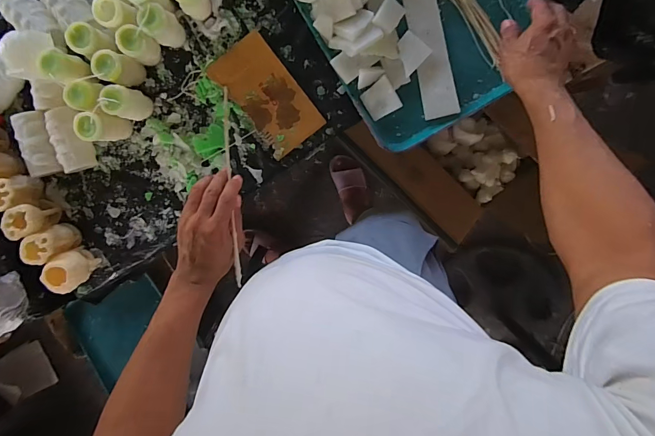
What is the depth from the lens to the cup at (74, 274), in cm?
72.8
